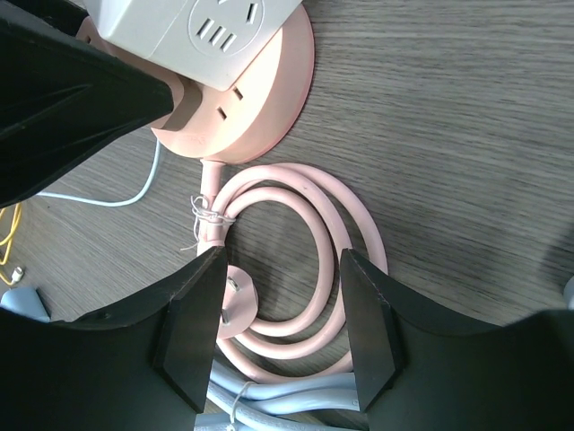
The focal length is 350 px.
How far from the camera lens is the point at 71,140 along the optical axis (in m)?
0.13

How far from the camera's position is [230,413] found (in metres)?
0.17

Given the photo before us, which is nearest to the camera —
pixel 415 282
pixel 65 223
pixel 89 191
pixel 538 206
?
pixel 538 206

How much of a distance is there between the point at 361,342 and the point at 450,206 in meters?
0.07

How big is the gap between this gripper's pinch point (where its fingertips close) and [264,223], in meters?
0.04

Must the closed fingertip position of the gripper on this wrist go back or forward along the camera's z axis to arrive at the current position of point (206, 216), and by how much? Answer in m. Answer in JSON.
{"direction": "forward", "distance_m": 0.037}

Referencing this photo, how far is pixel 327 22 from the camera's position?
0.544 feet

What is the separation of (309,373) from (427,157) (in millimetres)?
117

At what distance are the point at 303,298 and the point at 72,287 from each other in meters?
0.24

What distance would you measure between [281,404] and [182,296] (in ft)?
0.31

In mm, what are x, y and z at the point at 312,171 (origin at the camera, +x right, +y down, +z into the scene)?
(11, -20, 166)

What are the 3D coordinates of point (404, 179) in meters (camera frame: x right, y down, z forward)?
(0.049, -0.015, 0.147)

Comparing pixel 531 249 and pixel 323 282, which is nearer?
pixel 531 249

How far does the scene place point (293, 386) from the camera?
0.16 m

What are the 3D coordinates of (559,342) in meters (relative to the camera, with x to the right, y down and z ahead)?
(0.026, 0.012, 0.034)

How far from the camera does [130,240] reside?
25.8 centimetres

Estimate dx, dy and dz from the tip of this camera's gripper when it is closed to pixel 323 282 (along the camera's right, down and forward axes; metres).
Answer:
(0.019, 0.013, 0.011)

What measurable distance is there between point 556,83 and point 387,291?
95mm

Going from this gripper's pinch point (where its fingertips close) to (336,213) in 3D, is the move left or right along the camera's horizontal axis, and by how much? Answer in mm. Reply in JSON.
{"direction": "right", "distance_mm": 25}

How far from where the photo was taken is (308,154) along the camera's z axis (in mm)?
173

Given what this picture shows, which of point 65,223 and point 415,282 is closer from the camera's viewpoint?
point 415,282

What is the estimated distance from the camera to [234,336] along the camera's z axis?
0.19 m

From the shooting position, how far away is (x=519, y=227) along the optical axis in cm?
12.5

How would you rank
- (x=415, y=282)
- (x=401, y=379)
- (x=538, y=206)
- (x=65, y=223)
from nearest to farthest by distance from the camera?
1. (x=401, y=379)
2. (x=538, y=206)
3. (x=415, y=282)
4. (x=65, y=223)

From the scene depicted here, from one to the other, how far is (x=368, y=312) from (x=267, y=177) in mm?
95

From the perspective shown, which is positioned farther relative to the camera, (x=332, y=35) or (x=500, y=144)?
(x=332, y=35)

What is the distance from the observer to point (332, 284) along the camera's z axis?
166 mm
